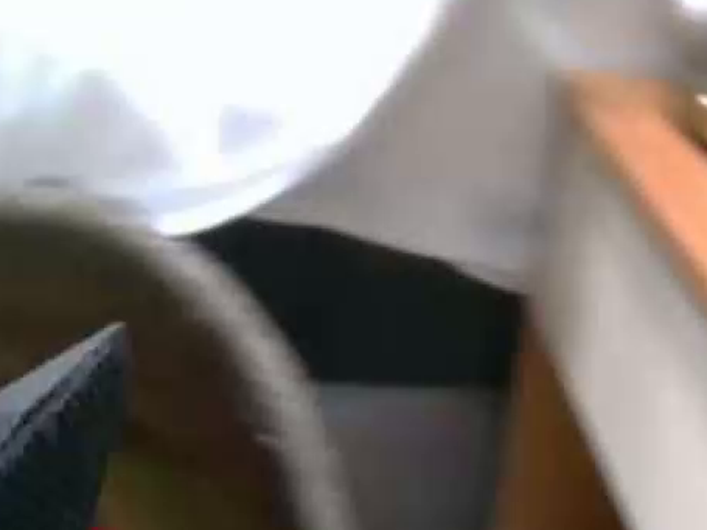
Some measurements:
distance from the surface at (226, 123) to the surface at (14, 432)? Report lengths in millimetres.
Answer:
438 mm
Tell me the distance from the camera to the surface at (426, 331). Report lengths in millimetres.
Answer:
695 mm
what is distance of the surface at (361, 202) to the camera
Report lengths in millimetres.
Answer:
605 mm
